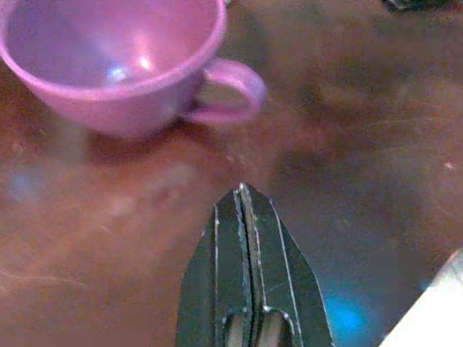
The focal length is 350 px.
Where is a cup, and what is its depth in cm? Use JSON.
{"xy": [113, 41], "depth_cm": 20.7}
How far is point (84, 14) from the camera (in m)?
0.195
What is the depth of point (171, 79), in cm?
14.2
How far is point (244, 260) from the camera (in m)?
0.077
